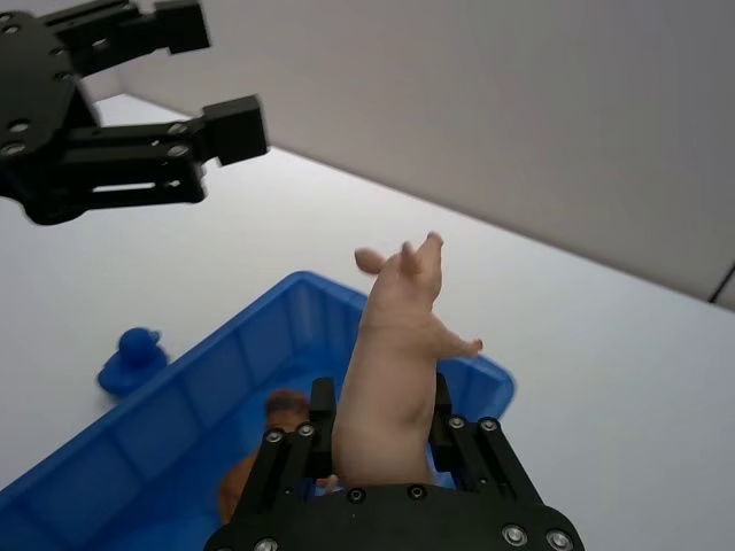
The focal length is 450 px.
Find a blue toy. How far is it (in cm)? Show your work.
Pixel: (139, 358)
Endpoints: (100, 385), (159, 338)
Size in the image = √((159 − 100)² + (385 − 338)²) = 75 px
True size ≈ 5.3 cm
Depth = focal length × true size / size in the image = 450 × 5.3 / 75 = 31.8 cm
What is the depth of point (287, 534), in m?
0.10
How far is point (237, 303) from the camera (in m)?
0.43
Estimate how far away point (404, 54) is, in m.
0.48
